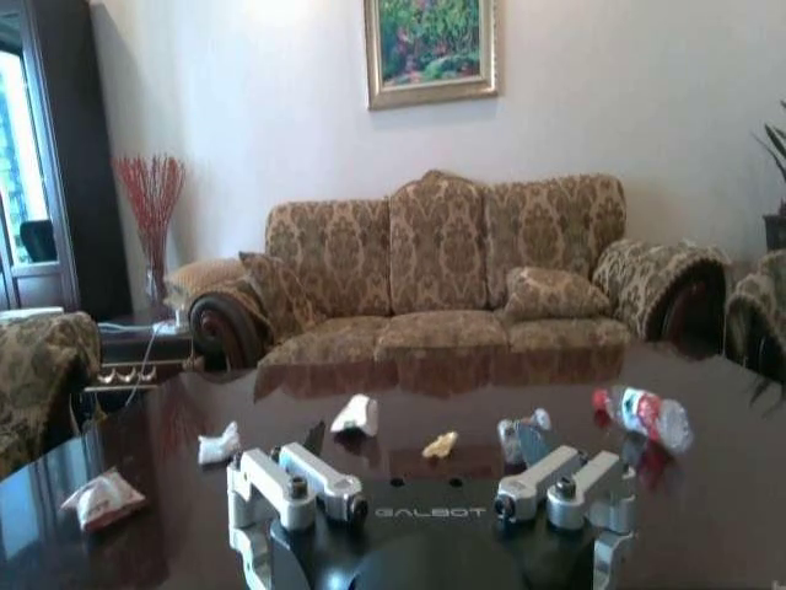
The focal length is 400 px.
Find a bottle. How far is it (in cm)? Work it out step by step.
Location: (647, 414)
Edge pixels: (600, 390), (693, 436)
Apparent span = √((693 - 600)² + (436 - 390)²) = 104 px
Physical span ≈ 20.8 cm
Depth = focal length × physical span / apparent span = 400 × 20.8 / 104 = 80.0 cm
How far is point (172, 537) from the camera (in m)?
0.623
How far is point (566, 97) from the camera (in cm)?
240.4
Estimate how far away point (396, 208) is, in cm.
232.5
